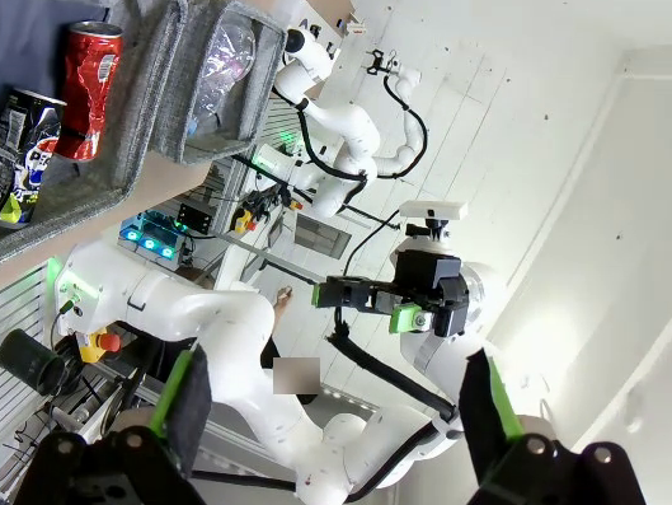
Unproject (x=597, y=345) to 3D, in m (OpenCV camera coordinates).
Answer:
(1.529, 0.541, 2.365)

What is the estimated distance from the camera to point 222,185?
1881 mm

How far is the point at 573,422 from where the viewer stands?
2231mm

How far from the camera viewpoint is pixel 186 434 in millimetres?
112

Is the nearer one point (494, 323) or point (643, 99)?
point (643, 99)

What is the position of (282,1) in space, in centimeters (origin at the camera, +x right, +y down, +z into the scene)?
(-17.9, -87.6, 144.8)

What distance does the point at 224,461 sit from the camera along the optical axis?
3.267m

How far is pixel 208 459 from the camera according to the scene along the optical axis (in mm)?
3236

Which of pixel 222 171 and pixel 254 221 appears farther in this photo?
pixel 254 221

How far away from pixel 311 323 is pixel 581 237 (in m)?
2.371

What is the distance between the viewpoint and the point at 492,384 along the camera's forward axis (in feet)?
0.379

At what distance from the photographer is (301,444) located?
2.485ft

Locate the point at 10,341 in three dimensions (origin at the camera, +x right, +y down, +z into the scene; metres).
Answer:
(-0.547, 0.153, 0.635)

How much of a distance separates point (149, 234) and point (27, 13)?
2.388 m

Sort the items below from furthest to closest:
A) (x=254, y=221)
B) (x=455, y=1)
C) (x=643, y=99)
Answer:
1. (x=455, y=1)
2. (x=643, y=99)
3. (x=254, y=221)

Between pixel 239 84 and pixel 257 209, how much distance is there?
1.308 m

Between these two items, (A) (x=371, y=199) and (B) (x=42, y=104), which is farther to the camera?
(A) (x=371, y=199)

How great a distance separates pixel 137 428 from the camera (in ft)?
0.322

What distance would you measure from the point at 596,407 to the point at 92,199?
8.290 ft

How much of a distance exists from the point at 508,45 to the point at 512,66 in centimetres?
17.7

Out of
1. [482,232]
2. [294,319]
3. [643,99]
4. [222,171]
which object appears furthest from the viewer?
[294,319]

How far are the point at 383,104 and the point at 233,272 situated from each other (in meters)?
2.011

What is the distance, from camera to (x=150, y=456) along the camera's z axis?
0.090 metres
